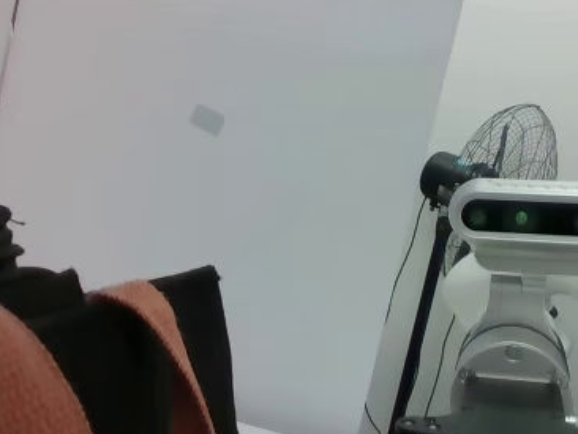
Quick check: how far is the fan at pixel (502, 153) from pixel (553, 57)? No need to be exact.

Around 0.3m

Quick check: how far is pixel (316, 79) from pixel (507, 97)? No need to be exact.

Around 2.1m

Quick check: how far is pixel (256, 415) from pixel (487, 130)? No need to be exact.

Around 2.2m

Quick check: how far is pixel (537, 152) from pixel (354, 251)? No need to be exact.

Around 2.1m

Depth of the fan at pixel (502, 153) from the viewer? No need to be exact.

Around 2.9m

